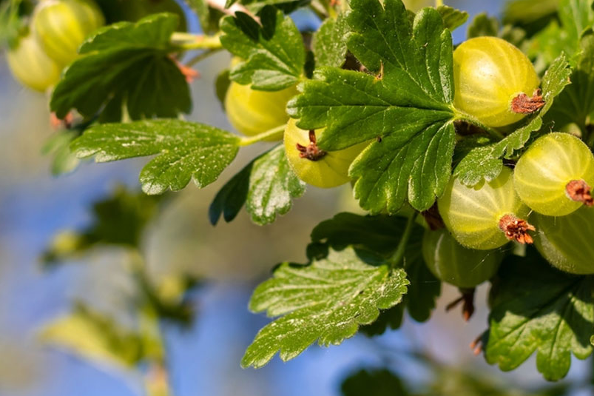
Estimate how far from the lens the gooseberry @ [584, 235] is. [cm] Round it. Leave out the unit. 18
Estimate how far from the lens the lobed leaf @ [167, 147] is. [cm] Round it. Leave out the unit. 20
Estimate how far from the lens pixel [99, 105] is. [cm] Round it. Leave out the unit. 23
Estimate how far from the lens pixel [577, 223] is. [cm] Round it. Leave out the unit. 18
